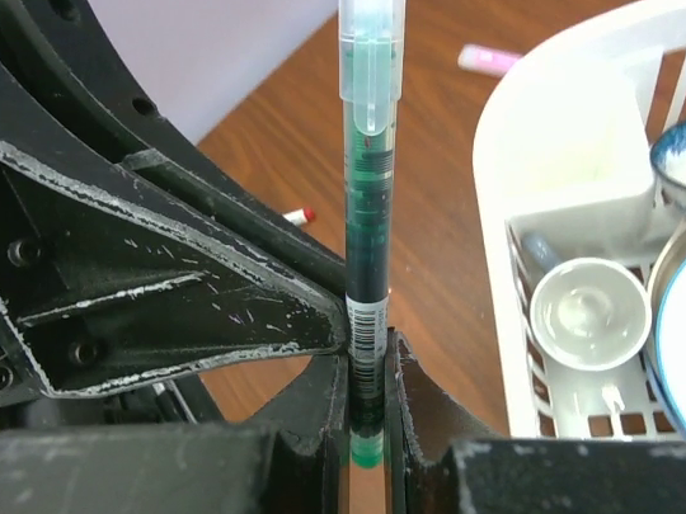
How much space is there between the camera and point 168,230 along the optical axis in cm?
11.0

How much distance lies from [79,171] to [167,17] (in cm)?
48.7

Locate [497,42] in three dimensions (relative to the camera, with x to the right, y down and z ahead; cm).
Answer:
(15.5, -21.5, 50.1)

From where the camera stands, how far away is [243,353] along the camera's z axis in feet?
0.398

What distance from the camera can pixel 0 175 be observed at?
4.53 inches

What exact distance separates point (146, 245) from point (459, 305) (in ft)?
1.125

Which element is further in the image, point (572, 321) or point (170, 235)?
point (572, 321)

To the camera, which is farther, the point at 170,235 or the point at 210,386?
the point at 210,386

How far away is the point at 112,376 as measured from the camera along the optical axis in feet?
0.427

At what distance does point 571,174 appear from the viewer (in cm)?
33.9

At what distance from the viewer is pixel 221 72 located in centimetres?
59.5

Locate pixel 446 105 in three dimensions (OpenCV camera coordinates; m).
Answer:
(0.103, -0.149, 0.497)

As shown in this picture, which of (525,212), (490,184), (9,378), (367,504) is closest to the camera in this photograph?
(9,378)

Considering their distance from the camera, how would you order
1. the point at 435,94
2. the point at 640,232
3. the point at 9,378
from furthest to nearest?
the point at 435,94 > the point at 640,232 > the point at 9,378

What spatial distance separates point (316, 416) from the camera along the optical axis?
84 millimetres

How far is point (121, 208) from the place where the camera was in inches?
4.29

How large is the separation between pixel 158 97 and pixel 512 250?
451 mm

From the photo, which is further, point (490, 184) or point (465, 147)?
point (465, 147)

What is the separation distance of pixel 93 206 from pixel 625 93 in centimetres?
33.4

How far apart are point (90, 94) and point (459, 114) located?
1.348 ft

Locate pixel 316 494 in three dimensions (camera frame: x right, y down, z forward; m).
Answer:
(-0.003, 0.032, 0.065)

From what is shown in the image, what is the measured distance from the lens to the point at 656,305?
29.6 cm

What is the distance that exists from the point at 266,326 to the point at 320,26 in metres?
0.562
